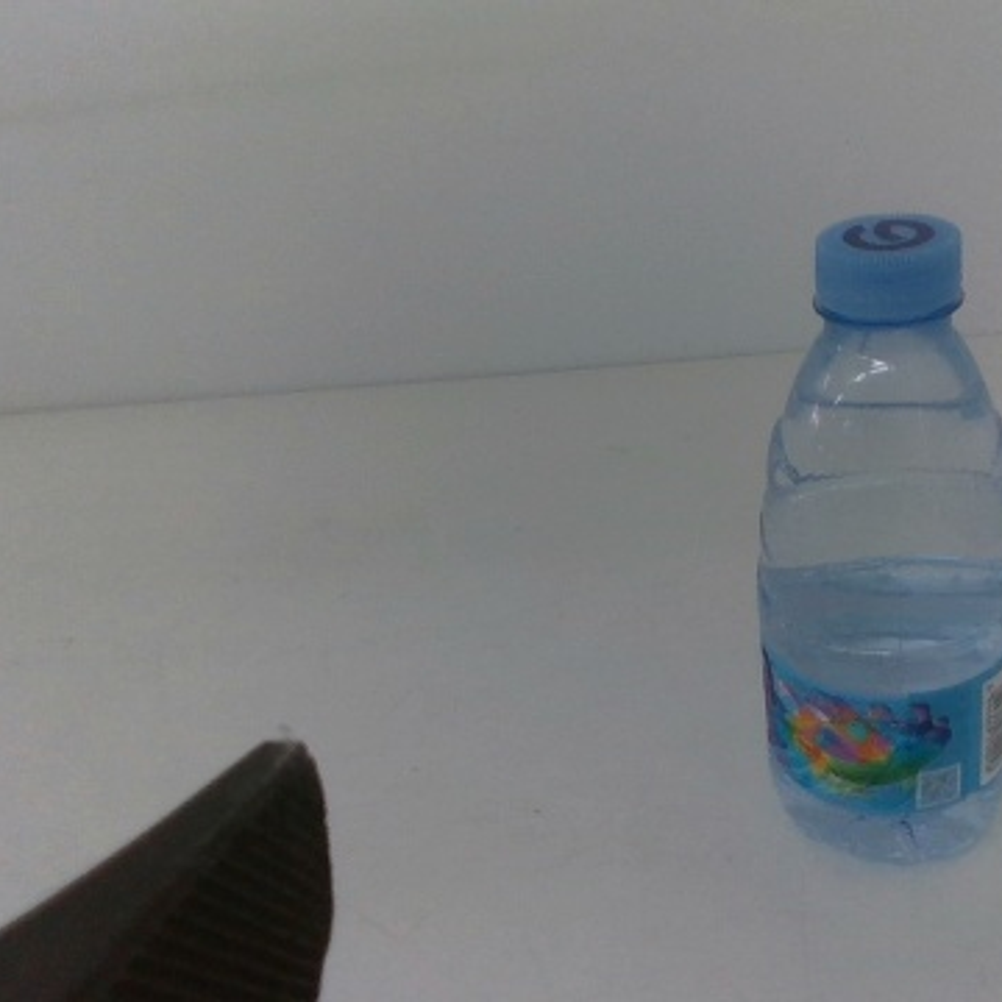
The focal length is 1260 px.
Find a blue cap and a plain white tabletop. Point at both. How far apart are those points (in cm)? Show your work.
Blue cap: at (889, 274), depth: about 25.1 cm
Plain white tabletop: at (310, 613), depth: about 46.5 cm
Difference across the image: about 19.3 cm
Depth difference = 46.5 - 25.1 = 21.4 cm
Distance = sqrt(difference across the image^2 + depth difference^2) = sqrt(19.3^2 + 21.4^2) = 28.8 cm
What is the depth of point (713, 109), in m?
0.576
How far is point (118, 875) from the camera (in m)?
0.089
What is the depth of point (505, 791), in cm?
37.4
